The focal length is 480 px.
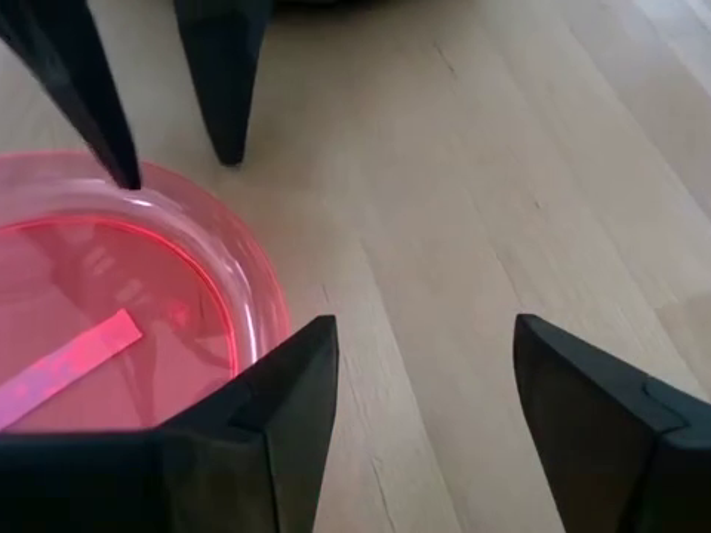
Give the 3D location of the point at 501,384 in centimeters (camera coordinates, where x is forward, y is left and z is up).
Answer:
(15.0, -4.6, -3.7)

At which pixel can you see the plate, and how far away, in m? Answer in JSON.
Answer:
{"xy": [37, 310], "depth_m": 0.153}

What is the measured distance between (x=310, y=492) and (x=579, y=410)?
4.7 centimetres

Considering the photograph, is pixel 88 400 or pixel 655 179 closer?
pixel 88 400

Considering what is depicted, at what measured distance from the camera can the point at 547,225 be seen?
18.1cm

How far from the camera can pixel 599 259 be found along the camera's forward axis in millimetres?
174

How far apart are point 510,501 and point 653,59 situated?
0.225 m

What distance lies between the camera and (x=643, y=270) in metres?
0.173

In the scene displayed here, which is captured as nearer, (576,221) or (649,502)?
(649,502)

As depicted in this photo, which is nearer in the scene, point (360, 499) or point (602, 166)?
point (360, 499)

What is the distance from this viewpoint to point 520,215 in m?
0.182

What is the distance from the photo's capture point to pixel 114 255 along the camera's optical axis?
165 mm

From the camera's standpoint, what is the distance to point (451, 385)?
148 millimetres

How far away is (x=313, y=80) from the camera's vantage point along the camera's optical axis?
212mm

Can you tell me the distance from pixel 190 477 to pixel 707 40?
0.317m

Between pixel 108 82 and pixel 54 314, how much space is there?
0.238 ft

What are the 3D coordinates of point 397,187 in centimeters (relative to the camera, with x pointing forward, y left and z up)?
(18.6, -1.6, 3.0)

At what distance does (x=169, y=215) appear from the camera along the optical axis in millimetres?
173
